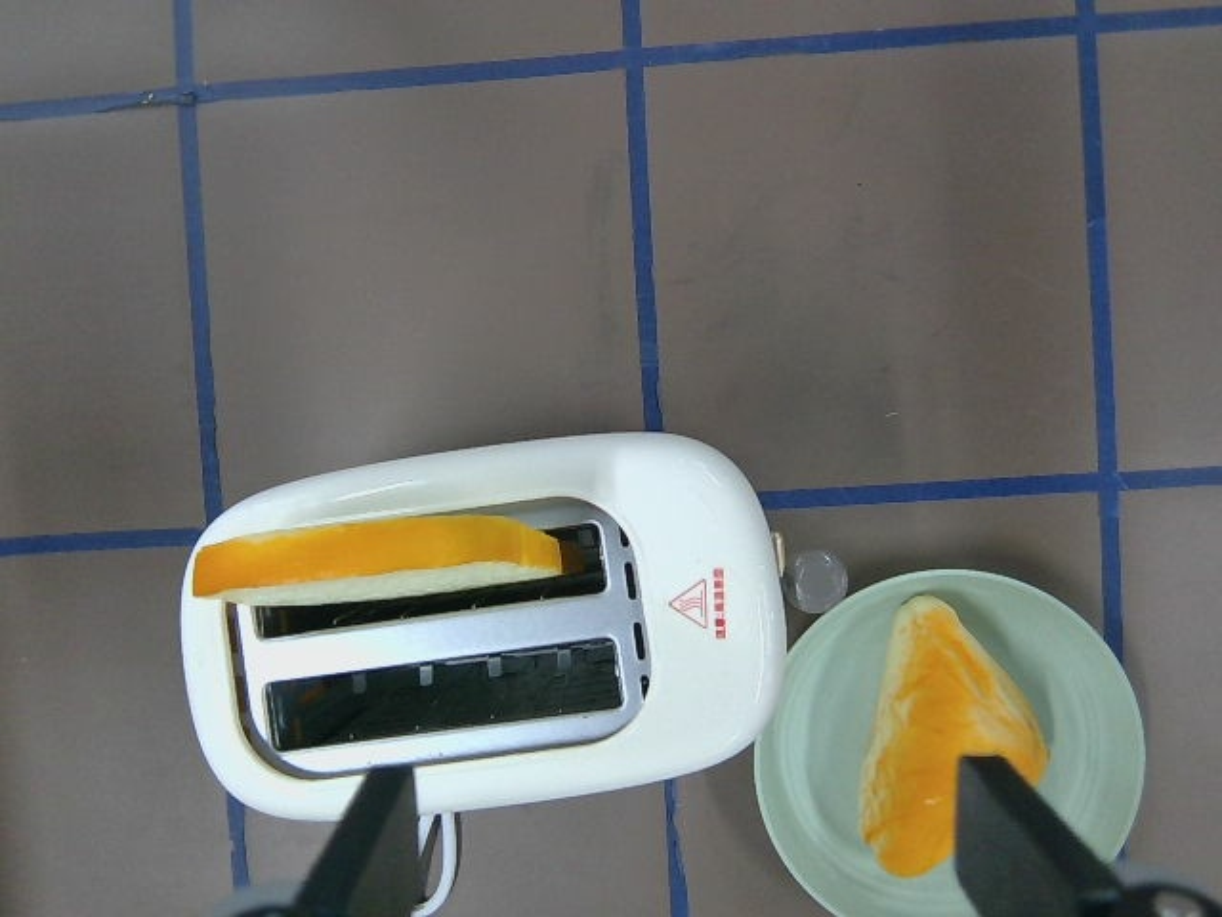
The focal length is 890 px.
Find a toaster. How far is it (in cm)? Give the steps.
Pixel: (625, 669)
Opposite edges: (186, 670), (777, 586)
Span in the image = √((777 − 186)² + (670 − 586)²) = 597 px
Real span ≈ 21.8 cm
Depth = focal length × real span ÷ span in the image = 890 × 21.8 ÷ 597 = 32.5 cm
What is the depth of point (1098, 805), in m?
0.463
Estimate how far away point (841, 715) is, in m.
0.479
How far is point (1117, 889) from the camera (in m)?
0.112
